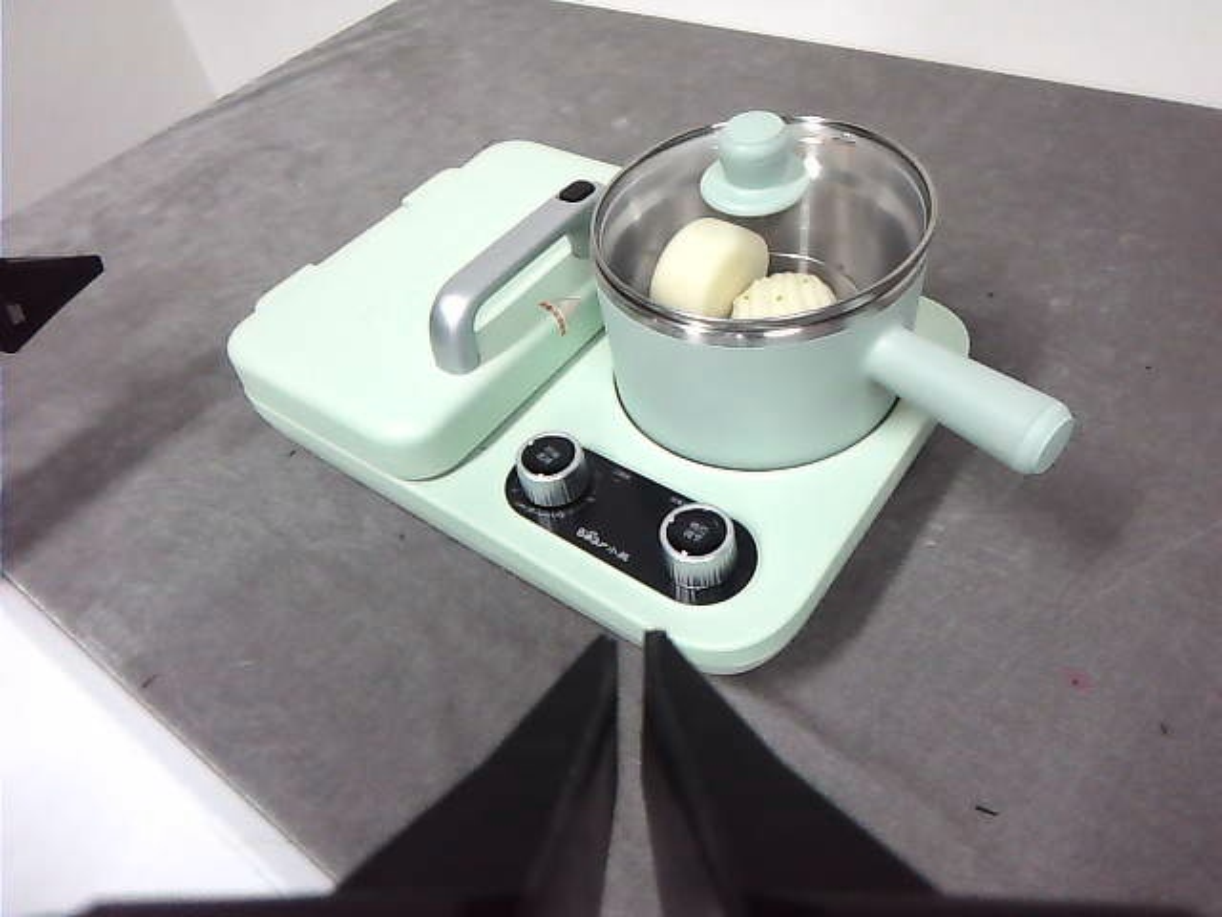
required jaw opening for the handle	2.8 cm
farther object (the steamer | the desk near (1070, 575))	the desk
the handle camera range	34.6 cm
